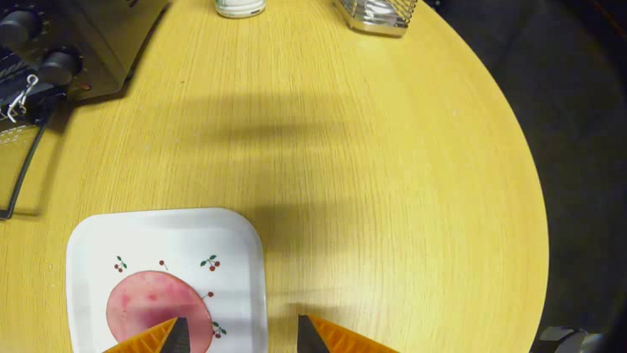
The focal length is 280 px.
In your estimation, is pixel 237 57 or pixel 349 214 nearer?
pixel 349 214

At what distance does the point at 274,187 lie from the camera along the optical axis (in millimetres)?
196

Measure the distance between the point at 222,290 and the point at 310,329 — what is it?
75mm

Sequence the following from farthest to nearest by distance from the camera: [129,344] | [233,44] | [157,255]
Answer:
[233,44] → [157,255] → [129,344]

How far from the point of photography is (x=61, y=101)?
0.18m

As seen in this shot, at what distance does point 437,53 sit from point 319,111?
18.7 cm

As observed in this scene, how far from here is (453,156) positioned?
214 mm

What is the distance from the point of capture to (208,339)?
0.15 meters

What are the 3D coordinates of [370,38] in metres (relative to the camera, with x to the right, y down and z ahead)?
(0.074, -0.177, 0.273)

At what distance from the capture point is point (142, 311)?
14.6cm

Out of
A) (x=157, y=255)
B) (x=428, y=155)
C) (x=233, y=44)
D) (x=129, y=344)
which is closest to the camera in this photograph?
(x=129, y=344)

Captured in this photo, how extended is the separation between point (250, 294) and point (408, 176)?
0.15 m

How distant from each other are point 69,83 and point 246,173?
0.20 m

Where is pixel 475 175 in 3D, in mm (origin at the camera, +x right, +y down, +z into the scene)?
(141, -6, 209)

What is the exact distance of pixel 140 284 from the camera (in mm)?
155

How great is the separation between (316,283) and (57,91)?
30.2 cm

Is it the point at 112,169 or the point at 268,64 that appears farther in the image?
the point at 268,64

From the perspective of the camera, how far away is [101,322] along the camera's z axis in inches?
5.45

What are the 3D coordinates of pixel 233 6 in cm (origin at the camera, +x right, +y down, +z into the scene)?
(-7.6, -24.1, 26.6)

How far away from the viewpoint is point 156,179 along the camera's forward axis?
19.5cm

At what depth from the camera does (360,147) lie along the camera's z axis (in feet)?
0.69

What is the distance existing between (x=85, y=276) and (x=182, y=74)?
0.24 metres

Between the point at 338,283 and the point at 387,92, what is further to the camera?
the point at 387,92
